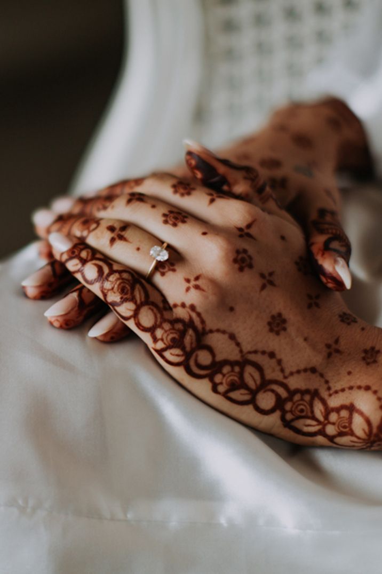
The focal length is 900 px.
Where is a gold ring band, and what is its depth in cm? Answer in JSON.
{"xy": [157, 256], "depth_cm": 38.7}
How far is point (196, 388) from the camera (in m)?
0.379
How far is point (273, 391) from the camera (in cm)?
38.1
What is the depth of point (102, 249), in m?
0.398
